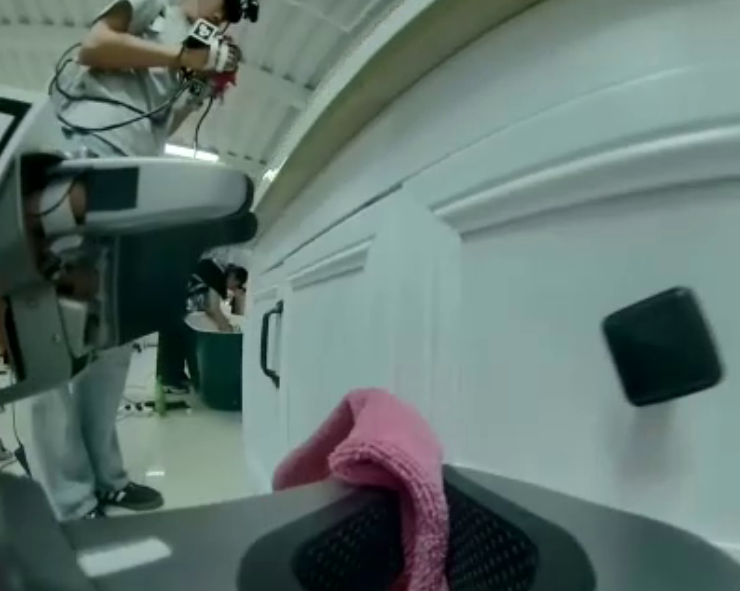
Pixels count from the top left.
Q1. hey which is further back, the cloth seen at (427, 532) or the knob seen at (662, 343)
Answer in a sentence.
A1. For the cloth seen at (427, 532) versus the knob seen at (662, 343), the deeper object is the cloth.

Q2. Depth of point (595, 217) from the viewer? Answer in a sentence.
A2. The camera sees point (595, 217) at a depth of 3.3 inches.

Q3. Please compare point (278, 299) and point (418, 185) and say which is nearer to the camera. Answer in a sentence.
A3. Of point (278, 299) and point (418, 185), the one in front from the camera's view is point (418, 185).

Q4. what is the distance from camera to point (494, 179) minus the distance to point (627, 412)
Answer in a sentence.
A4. Point (494, 179) is more remote from the camera than point (627, 412) by 2.2 inches.

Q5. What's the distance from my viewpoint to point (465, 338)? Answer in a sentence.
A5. The distance between the lens and point (465, 338) is 5.3 inches.

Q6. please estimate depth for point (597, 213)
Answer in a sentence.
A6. Point (597, 213) sits 3.3 inches from the camera.

